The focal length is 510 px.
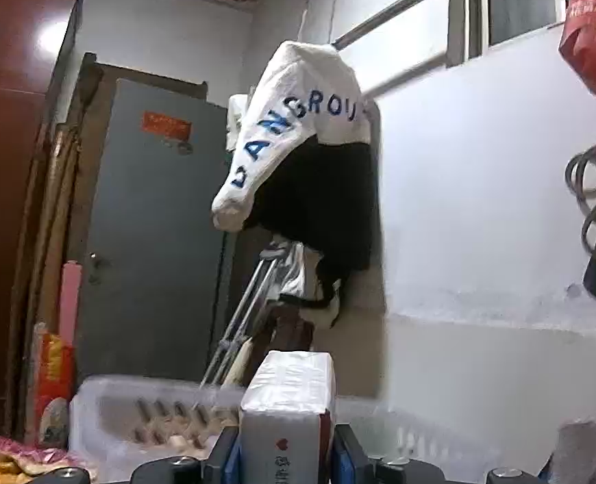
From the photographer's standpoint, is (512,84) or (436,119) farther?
(436,119)

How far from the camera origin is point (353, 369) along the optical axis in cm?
146.3

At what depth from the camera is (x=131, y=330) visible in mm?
2558

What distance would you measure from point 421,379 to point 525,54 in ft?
2.716

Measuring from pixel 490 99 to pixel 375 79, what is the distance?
0.569 metres

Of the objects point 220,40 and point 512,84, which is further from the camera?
point 220,40

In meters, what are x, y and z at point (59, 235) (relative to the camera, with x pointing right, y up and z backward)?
(-1.226, 0.064, -2.450)

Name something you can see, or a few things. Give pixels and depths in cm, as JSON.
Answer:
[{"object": "white wall", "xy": [492, 247], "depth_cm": 107.0}, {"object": "purple pack", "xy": [591, 452], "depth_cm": 19.3}, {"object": "white tissue pack", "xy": [286, 452], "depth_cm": 12.1}, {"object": "white plastic basket", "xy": [120, 417], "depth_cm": 36.8}]

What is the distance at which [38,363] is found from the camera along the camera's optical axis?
217.7 cm

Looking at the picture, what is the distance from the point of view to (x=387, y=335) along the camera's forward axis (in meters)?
1.350

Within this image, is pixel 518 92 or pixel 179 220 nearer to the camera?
pixel 518 92

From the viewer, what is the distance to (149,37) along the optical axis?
2.883 m

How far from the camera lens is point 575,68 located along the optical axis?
0.717m

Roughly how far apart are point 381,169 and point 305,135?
0.297m

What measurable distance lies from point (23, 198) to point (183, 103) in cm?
106.3

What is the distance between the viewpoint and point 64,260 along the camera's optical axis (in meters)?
2.491

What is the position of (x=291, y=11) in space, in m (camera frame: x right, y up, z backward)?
(-0.028, 1.207, -2.474)

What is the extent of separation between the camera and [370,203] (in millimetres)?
1500
